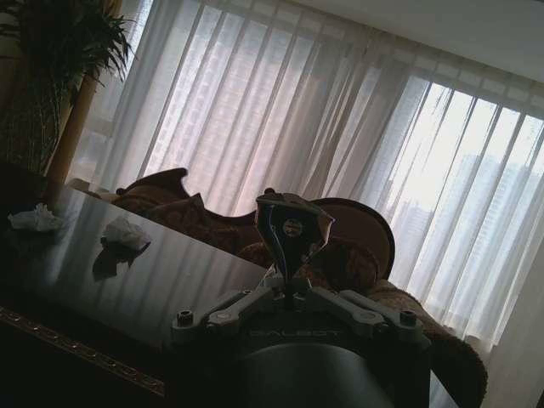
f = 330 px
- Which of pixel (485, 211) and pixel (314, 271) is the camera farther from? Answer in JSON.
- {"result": "pixel (485, 211)"}
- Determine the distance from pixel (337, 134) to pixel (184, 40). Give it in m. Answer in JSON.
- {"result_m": 1.40}
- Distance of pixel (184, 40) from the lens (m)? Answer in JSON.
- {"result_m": 2.60}
